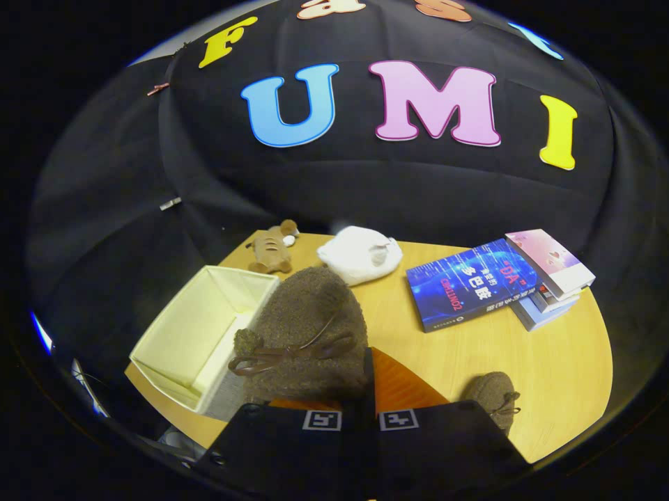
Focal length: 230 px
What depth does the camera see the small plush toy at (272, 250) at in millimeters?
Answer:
627
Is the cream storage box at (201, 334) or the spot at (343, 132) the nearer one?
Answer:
cream storage box at (201, 334)
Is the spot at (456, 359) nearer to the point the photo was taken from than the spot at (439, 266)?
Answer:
Yes.
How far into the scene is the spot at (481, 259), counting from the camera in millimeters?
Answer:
431
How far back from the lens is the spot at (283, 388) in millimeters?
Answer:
91
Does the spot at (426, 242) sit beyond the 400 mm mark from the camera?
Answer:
Yes.
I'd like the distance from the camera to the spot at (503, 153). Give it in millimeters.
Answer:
454
